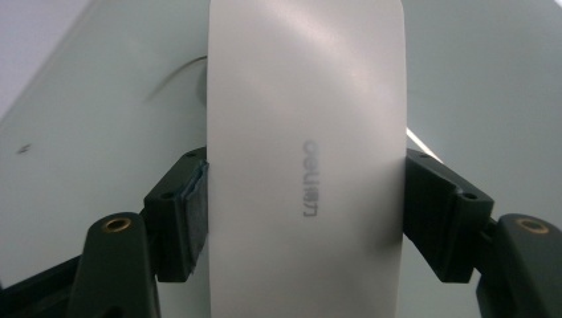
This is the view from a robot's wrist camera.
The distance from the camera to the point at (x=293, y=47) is eight centimetres.
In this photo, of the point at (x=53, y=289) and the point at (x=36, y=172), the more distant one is the point at (x=36, y=172).
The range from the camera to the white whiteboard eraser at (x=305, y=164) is nine centimetres.
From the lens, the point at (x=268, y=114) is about nine centimetres away.
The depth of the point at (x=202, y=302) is twelve centimetres.
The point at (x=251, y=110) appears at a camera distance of nine centimetres.
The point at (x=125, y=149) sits twelve centimetres from the camera.
